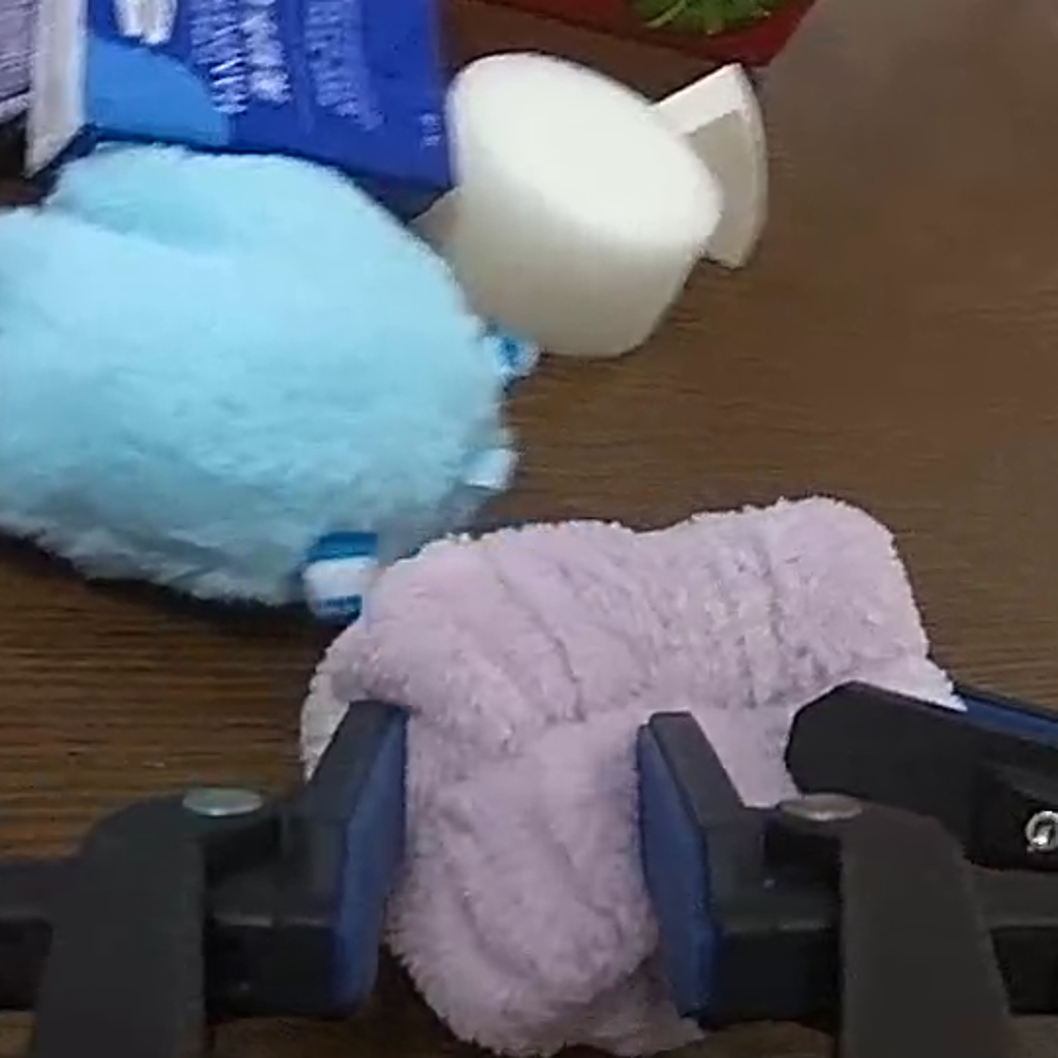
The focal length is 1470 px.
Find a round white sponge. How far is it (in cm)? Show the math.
Pixel: (577, 212)
Edges: (452, 143), (687, 281)
Span in pixels = sqrt((687 - 452)^2 + (281 - 143)^2) = 273 px
True span ≈ 5.2 cm
Depth = focal length * true span / span in pixels = 1470 * 5.2 / 273 = 28.0 cm
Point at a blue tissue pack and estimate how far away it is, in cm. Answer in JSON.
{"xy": [243, 38], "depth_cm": 24.2}
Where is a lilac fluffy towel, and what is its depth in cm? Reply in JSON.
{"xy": [651, 606], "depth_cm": 16.1}
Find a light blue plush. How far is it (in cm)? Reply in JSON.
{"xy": [200, 388], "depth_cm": 18.9}
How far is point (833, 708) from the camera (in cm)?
15.5
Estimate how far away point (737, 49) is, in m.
0.406
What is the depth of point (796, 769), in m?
0.155
